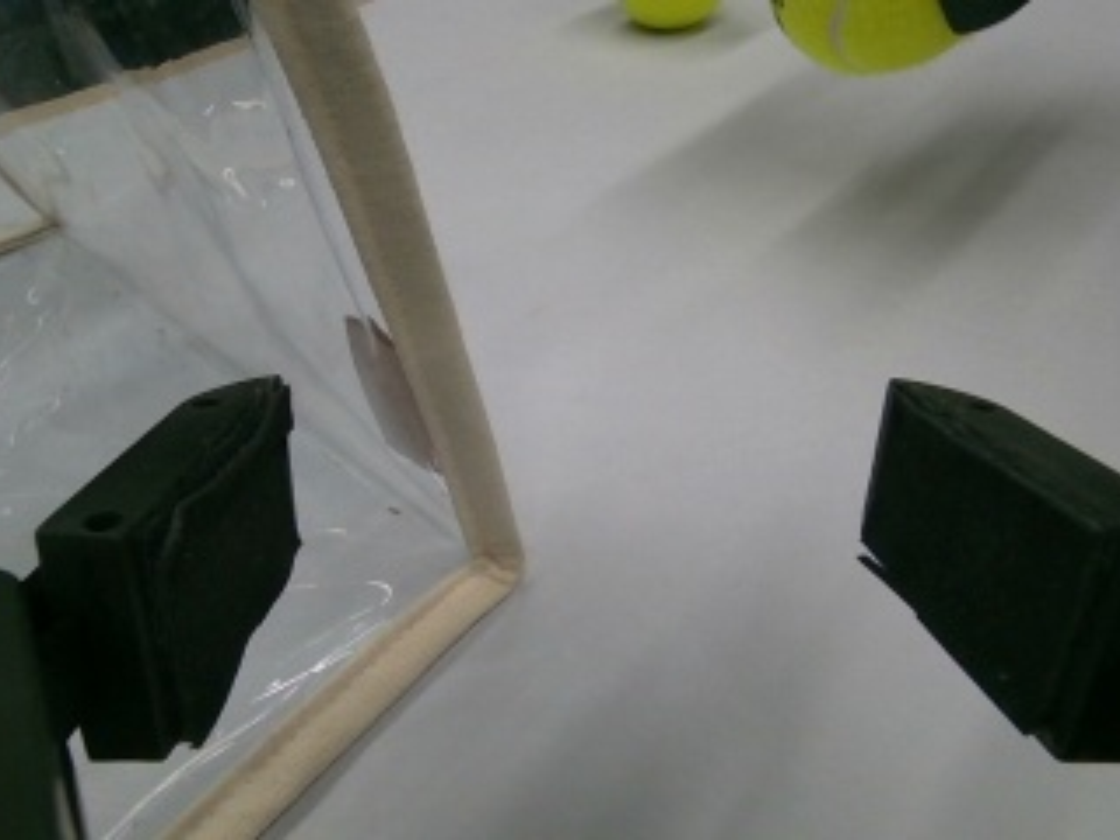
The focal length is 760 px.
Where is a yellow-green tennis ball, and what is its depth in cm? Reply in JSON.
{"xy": [866, 36], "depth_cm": 20.9}
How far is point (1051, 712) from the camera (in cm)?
7.1
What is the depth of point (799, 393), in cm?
19.8
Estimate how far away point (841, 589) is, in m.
0.156
